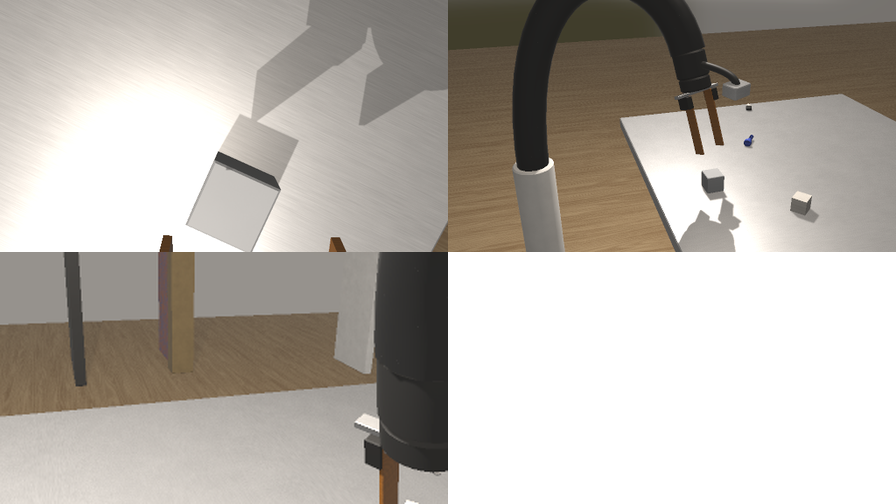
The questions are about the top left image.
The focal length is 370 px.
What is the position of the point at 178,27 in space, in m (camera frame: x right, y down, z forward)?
(-0.027, -0.057, 0.216)

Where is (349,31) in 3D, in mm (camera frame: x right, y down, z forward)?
(72, -54, 212)

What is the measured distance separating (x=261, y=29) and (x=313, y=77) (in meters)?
0.041

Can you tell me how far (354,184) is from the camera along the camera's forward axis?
0.713 ft

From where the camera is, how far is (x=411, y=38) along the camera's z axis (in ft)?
0.693

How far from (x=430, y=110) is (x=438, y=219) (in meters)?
0.064

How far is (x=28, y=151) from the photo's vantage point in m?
0.223

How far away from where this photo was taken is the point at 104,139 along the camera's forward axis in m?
0.221

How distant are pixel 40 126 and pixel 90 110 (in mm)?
32

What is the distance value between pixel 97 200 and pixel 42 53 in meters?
0.093

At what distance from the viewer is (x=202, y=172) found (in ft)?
0.723

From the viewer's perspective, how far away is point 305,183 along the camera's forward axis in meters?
0.218

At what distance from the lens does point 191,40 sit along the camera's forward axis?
8.50 inches

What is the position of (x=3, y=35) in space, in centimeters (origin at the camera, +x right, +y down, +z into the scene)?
(-13.1, -5.4, 22.0)

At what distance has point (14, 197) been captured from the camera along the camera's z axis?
22.6 centimetres

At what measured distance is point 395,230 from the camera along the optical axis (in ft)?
0.716

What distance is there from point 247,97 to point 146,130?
63 mm

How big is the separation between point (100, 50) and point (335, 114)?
0.468 ft
